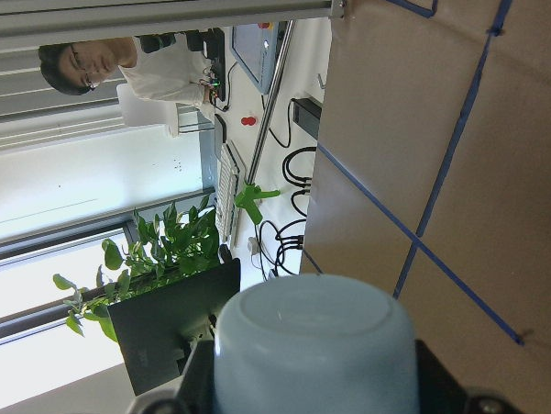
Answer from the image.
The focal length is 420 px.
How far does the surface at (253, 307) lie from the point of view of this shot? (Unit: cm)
The camera is 12.9 cm from the surface at (253, 307).
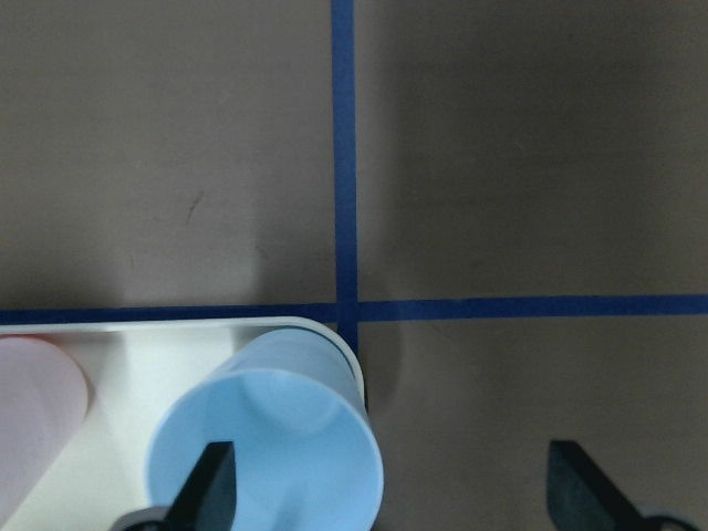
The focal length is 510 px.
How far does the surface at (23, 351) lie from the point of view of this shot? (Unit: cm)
The camera is 21.7 cm from the surface at (23, 351).
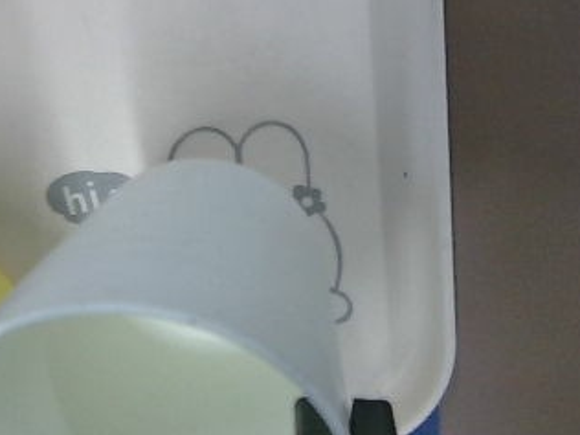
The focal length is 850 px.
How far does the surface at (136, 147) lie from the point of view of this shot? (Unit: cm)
The camera is 26.2 cm from the surface at (136, 147).
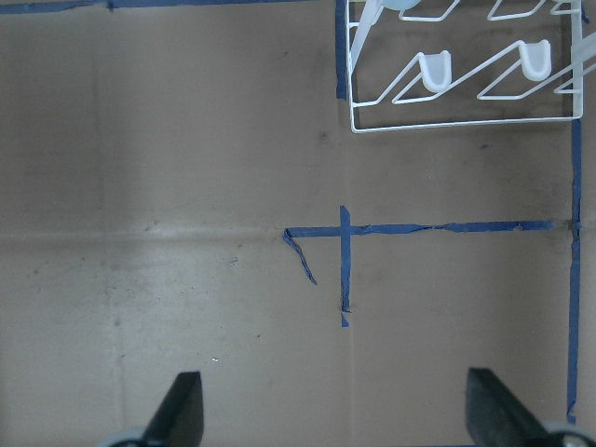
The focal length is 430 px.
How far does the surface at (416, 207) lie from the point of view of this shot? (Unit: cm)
The camera is 44.7 cm from the surface at (416, 207).
